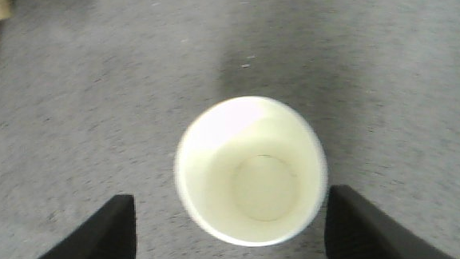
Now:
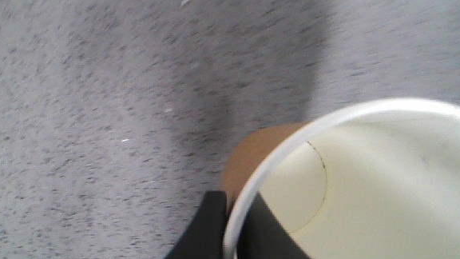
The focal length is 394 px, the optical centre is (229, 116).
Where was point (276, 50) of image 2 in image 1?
[311, 92]
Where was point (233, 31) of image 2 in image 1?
[279, 81]
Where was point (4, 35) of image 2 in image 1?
[128, 96]
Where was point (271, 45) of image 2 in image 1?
[307, 89]
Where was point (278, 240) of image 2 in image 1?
on the gripper
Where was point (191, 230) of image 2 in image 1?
on the gripper
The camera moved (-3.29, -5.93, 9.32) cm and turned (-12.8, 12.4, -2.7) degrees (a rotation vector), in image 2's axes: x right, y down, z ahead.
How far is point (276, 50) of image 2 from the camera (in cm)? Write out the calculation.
In image 1: (311, 92)
Lens distortion: small
With the camera's turn undone = (311, 92) rotated by (12.8, -12.4, 2.7) degrees = (229, 4)
Disparity in x = 229 − 276 = -47 px
Pixels from centre = 229 − 229 = 0 px
Depth = (focal length × move right − pixels from centre × move ahead) ÷ disparity = (394 × (-3.29) − 0 × 9.32) ÷ (-47) = (-1296.26 − 0) ÷ (-47) = -1296.26 ÷ (-47) = 27.6 cm
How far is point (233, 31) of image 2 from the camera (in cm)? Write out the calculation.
In image 1: (279, 81)
Lens distortion: small
With the camera's turn undone = (279, 81) rotated by (12.8, -12.4, 2.7) degrees = (197, -11)
Disparity in y = -11 − 31 = -42 px
Pixels from centre = -11 − 116 = -127 px
Depth = (focal length × move down − pixels from centre × move ahead) ÷ disparity = (394 × (-5.93) − (-127) × 9.32) ÷ (-42) = (-2336.42 − (-1183.64)) ÷ (-42) = -1152.78 ÷ (-42) = 27.4 cm
